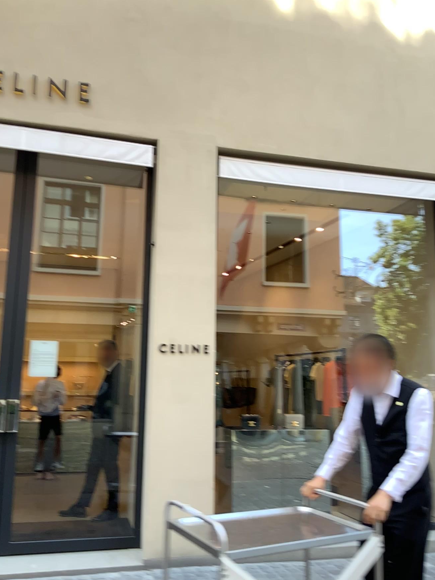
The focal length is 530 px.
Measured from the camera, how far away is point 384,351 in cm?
276

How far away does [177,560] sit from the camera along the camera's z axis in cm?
409

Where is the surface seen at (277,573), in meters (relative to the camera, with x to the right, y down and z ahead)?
(0.44, 2.10, 3.93)

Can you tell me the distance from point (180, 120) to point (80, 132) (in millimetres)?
957

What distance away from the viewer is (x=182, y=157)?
4.76 meters

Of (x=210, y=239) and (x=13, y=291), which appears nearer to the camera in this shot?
(x=13, y=291)

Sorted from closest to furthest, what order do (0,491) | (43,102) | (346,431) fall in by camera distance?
(346,431)
(0,491)
(43,102)

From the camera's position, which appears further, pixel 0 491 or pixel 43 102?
pixel 43 102

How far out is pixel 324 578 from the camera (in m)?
3.85

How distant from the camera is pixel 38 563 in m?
3.96

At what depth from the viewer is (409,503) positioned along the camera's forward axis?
8.27 feet

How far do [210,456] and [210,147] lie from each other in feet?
8.94

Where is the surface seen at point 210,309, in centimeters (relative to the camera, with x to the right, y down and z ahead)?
(-7, 17, 458)

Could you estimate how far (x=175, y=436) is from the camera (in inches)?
170

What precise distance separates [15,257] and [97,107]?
1514 millimetres

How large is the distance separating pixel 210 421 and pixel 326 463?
5.26 ft

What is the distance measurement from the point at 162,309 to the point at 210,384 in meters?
0.75

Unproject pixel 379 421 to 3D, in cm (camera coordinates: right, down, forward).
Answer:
(84, 68, 277)

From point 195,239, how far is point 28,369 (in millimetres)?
1781

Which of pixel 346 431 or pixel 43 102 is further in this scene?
pixel 43 102

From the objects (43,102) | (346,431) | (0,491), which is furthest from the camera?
(43,102)

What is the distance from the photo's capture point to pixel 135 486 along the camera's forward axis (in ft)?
13.9

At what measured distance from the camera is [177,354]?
174 inches
